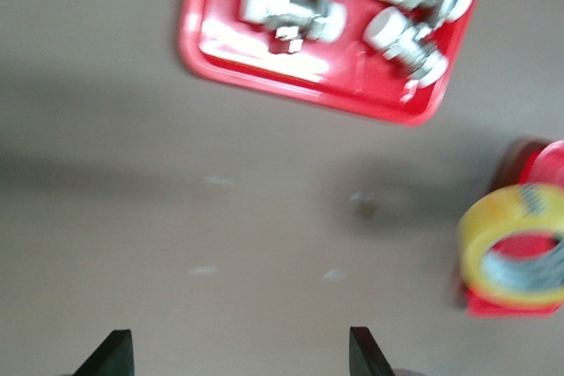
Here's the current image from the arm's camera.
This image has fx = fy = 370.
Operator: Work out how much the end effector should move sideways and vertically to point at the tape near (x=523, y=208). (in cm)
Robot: right by 27.1 and up by 3.1
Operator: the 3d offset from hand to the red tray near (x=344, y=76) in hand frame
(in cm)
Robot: right by 10.6, up by 18.5 and forward by 30.8
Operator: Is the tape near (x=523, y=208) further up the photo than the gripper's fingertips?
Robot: yes
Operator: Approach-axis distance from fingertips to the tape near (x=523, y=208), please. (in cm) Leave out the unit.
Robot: 20.9
